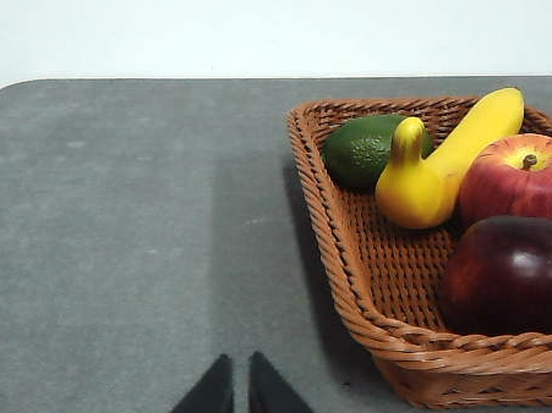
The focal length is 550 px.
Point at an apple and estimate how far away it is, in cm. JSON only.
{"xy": [530, 175], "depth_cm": 31.0}
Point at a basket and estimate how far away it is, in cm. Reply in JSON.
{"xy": [383, 266], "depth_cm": 34.3}
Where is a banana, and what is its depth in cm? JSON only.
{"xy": [416, 193], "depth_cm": 32.6}
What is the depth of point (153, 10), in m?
0.67
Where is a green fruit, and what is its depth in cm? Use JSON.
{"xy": [356, 150], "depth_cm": 40.0}
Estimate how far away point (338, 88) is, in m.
0.69
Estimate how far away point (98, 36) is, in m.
0.68
